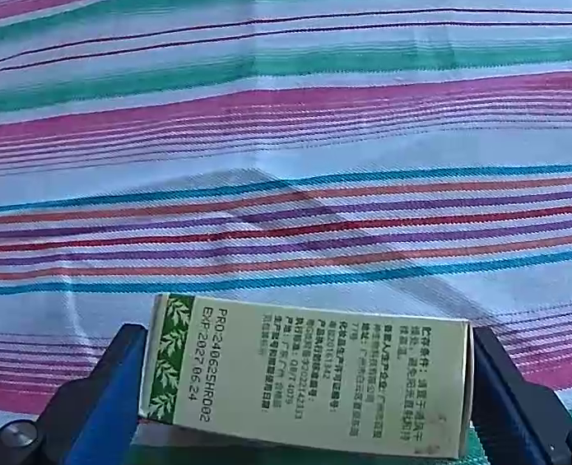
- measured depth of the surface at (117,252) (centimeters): 15.1
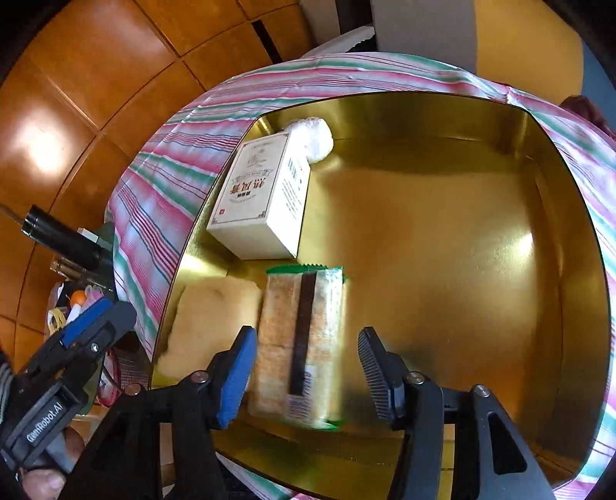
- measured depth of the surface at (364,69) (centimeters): 27.7
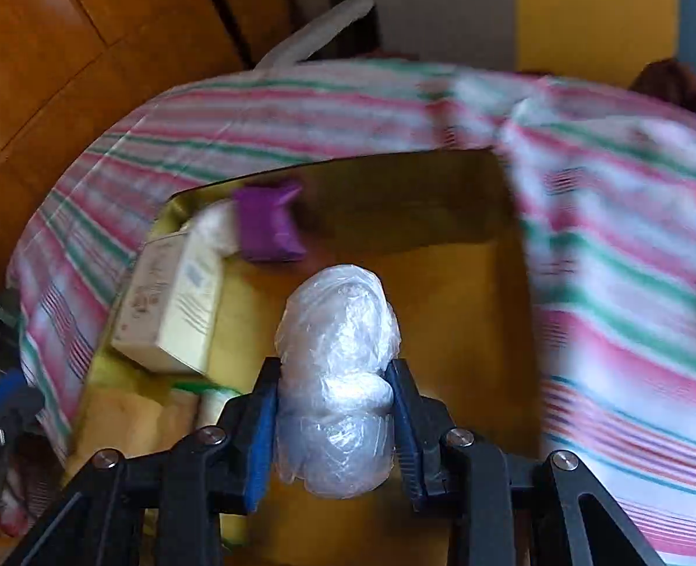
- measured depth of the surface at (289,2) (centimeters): 103.4
